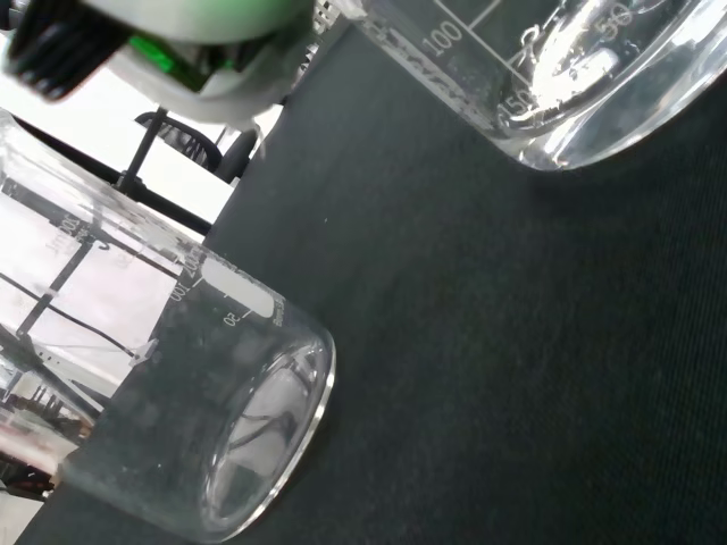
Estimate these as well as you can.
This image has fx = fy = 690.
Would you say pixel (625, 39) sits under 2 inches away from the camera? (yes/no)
No.
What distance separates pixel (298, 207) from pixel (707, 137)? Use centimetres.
Roughly 23 centimetres.
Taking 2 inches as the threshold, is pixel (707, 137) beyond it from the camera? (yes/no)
Yes.
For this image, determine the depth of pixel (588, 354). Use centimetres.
10 centimetres, roughly.
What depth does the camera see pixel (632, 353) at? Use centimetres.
9 centimetres or so.
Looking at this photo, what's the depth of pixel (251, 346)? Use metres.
Pixel (251, 346) sits about 0.17 metres away.
